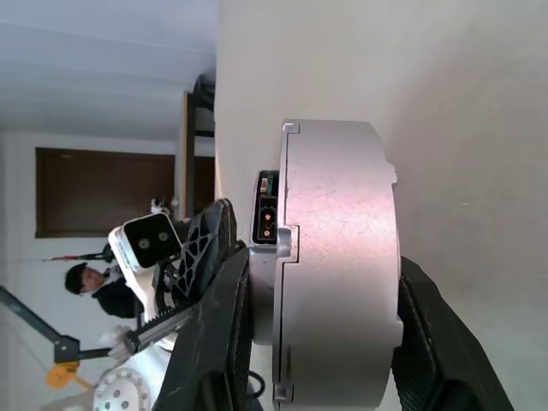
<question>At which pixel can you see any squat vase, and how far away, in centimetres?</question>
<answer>I can't tell, because I don't see any squat vase.</answer>
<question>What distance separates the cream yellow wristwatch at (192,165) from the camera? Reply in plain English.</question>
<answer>I can't see the cream yellow wristwatch here.</answer>
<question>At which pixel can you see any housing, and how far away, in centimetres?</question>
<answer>(338,258), 7.0 cm</answer>
